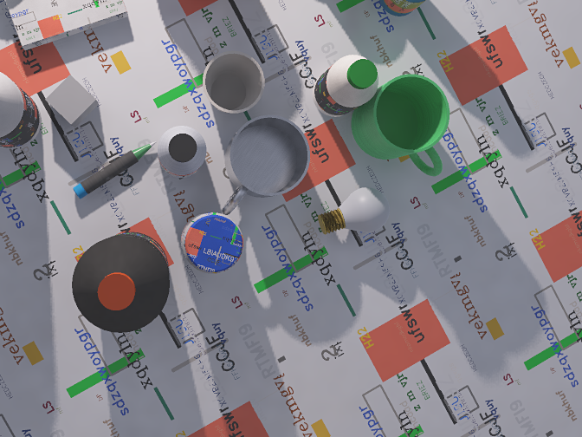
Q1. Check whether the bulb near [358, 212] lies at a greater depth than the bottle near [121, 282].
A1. Yes

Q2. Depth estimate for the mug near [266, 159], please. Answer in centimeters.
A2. Around 101.0 centimetres

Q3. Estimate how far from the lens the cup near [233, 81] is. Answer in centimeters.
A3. Around 100.4 centimetres

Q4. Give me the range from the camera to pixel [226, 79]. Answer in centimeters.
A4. Around 100.3 centimetres

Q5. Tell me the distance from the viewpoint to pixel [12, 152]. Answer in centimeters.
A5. Around 96.9 centimetres

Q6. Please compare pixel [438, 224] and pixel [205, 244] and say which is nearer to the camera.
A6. Pixel [205, 244]

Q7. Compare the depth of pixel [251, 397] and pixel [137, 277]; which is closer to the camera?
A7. Pixel [137, 277]

